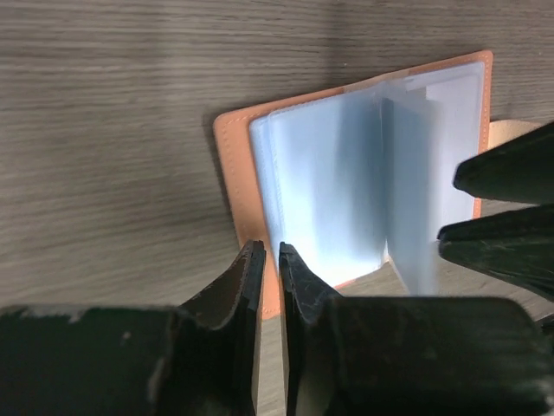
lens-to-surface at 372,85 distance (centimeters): 16
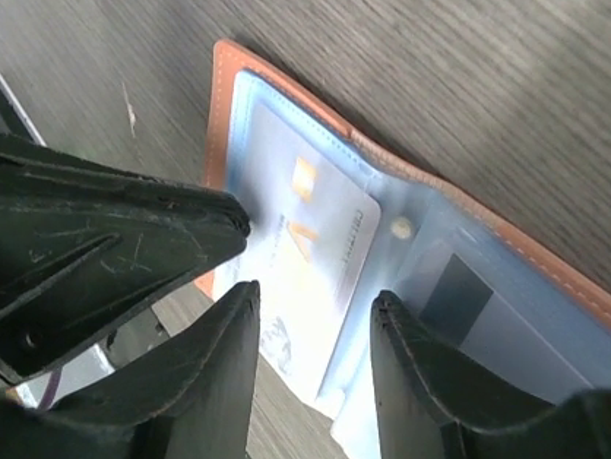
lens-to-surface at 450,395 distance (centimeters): 8
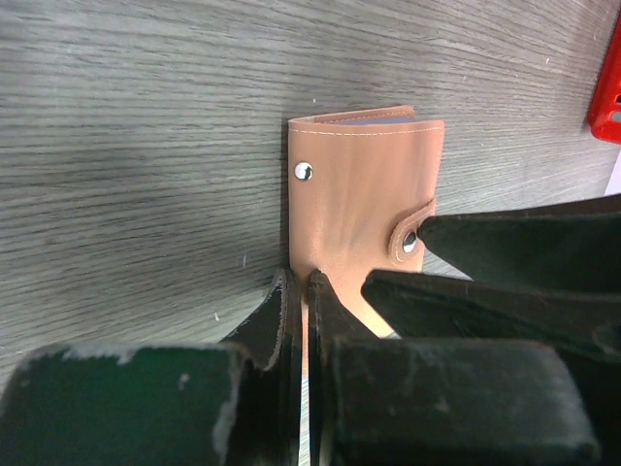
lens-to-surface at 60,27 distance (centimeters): 8
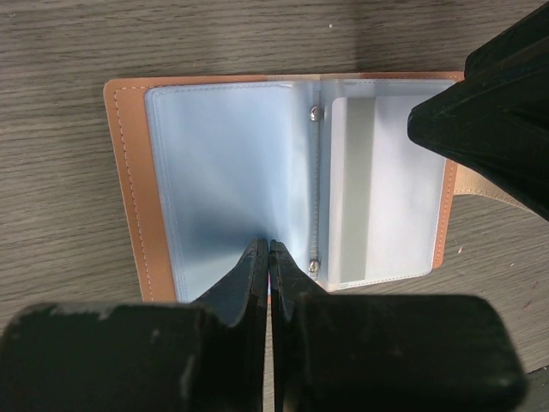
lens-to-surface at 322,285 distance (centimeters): 17
